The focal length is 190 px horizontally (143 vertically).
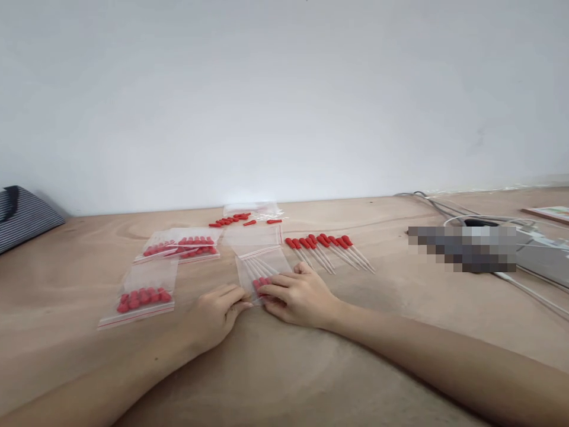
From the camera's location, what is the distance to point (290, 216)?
1.849ft

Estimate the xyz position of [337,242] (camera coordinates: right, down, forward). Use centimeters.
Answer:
(11.8, 8.7, 44.7)

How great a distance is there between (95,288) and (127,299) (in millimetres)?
91

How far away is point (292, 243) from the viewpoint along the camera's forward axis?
1.412 ft

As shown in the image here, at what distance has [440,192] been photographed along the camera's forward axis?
825 millimetres

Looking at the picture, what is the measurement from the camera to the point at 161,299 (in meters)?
0.269

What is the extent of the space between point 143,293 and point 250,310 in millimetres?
180

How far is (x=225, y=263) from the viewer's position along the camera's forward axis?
1.172ft

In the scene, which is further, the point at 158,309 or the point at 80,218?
the point at 80,218

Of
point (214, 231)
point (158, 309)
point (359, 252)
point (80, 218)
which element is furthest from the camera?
point (80, 218)

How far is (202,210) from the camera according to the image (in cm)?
57.5

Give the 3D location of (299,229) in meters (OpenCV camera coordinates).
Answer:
(0.039, 0.056, 0.504)

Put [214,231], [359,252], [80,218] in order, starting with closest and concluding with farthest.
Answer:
[359,252]
[214,231]
[80,218]

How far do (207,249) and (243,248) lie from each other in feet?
0.265

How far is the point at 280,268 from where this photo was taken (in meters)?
0.352

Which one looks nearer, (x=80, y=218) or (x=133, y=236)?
(x=133, y=236)

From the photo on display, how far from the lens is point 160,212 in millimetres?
564

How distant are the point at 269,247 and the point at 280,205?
255 mm

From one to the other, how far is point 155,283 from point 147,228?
0.267m

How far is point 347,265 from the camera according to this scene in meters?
0.380

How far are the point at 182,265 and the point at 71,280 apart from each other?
0.221 m

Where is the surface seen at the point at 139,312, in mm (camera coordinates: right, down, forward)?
(-214, 196, 250)
